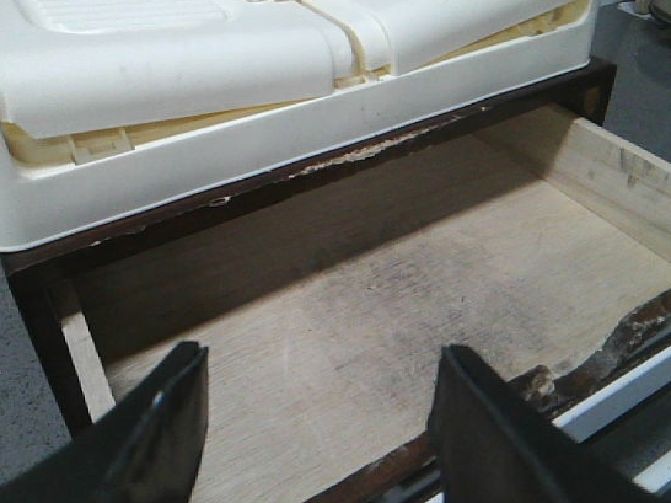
Could you figure out which of the point at x=487, y=17 and the point at x=103, y=100 is farther away? -> The point at x=487, y=17.
Which is closest to the camera between the point at x=584, y=408 and the point at x=352, y=308? -> The point at x=584, y=408.
the depth at the point at x=532, y=225? Don't use digits. -> Thirty-eight centimetres.
Camera distance of the point at x=182, y=132? Don't use digits. -> Twenty-four centimetres.
